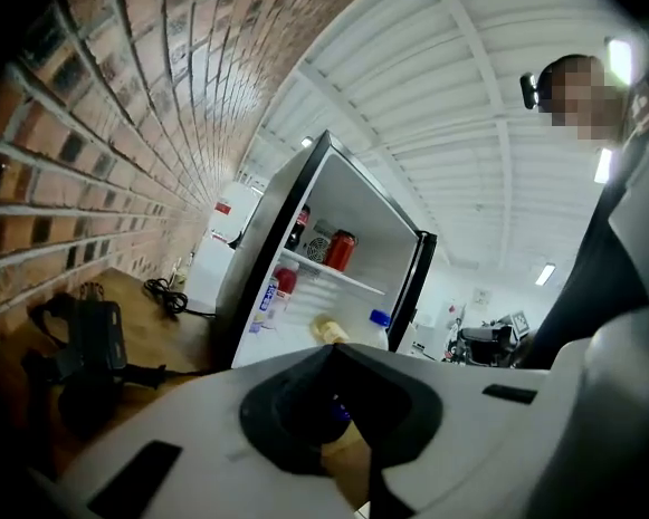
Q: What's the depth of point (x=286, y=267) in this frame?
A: 0.430 meters
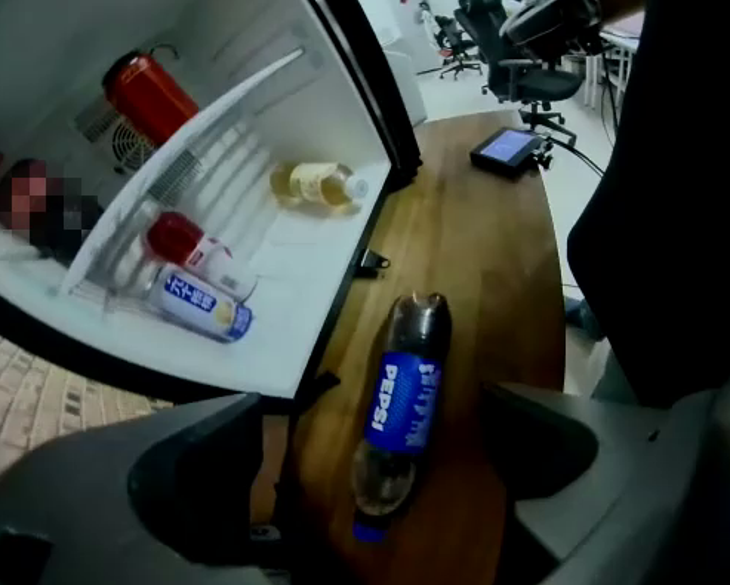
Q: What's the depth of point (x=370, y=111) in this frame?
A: 0.279 meters
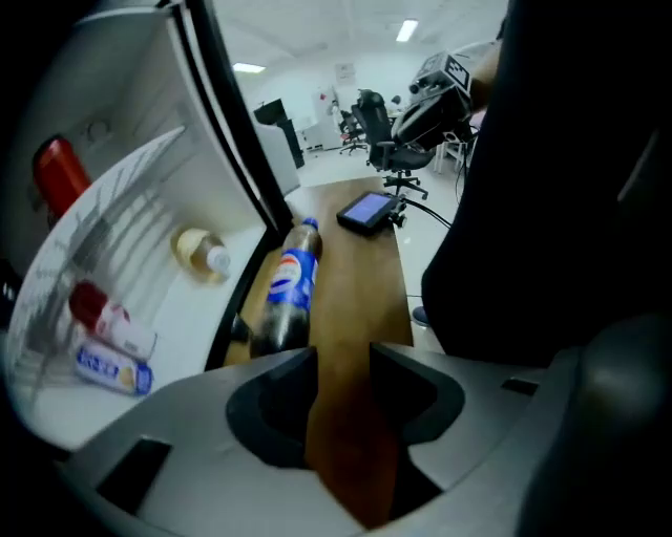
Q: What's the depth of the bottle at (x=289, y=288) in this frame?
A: 0.169 meters
